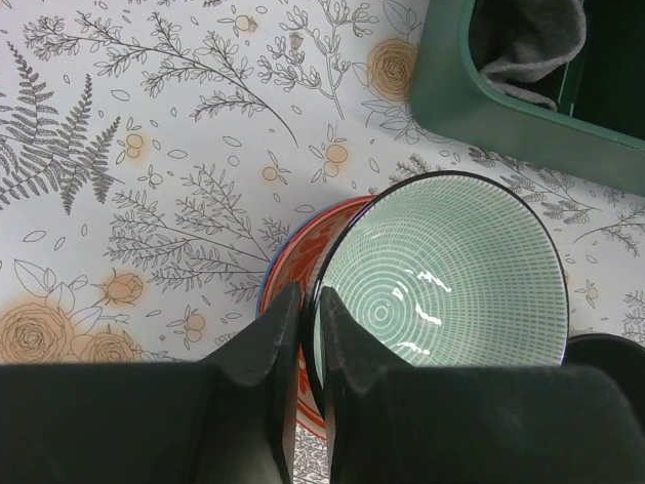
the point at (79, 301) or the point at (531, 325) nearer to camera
point at (531, 325)

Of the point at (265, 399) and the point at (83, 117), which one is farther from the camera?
point at (83, 117)

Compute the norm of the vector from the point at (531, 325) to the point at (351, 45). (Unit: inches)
7.4

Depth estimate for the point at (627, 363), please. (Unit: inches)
8.7

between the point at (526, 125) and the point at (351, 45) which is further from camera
point at (351, 45)

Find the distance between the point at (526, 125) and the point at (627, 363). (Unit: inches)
5.7

